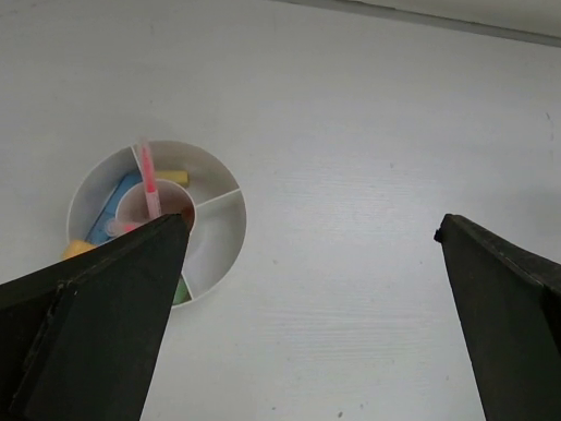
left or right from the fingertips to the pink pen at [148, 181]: left
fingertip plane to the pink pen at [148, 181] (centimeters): 12.9
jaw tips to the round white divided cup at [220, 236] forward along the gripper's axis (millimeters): 128
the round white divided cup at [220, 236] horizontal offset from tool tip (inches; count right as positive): -3.8
